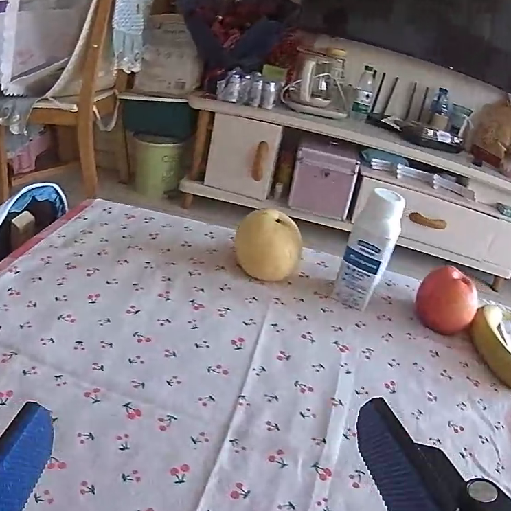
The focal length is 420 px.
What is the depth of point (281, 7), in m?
1.284
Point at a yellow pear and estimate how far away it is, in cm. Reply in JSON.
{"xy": [267, 242], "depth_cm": 46.0}
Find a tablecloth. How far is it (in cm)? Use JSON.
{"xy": [207, 332], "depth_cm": 41.0}
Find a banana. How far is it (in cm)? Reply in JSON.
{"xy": [501, 349], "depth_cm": 38.6}
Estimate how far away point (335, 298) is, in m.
0.478
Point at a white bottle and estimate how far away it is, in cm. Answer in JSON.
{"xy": [367, 249], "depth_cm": 42.8}
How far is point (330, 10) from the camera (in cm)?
128.6
